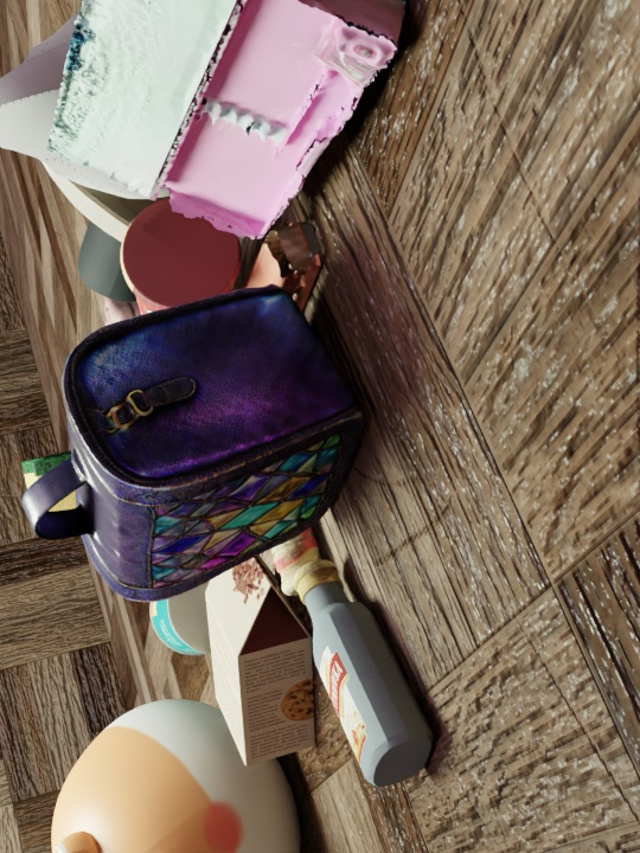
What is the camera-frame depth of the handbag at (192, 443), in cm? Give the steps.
Edge pixels: (27, 521), (334, 364)
True size across the line of sight ≈ 24.1 cm
Apparent size = √((334 - 27)² + (521 - 364)²) = 345 px
Focal length ≈ 1090 px
Distance = focal length · true size / apparent size = 1090 · 24.1 / 345 = 76.1 cm
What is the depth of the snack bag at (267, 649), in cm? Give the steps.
Edge pixels: (246, 562), (276, 758)
True size across the line of sight ≈ 18.4 cm
Apparent size = √((276 - 246)² + (758 - 562)²) = 198 px
Distance = focal length · true size / apparent size = 1090 · 18.4 / 198 = 101.3 cm
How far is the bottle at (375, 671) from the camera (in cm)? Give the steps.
Edge pixels: (315, 585), (408, 777)
True size across the line of sight ≈ 15.2 cm
Apparent size = √((408 - 315)² + (777 - 585)²) = 213 px
Distance = focal length · true size / apparent size = 1090 · 15.2 / 213 = 77.8 cm
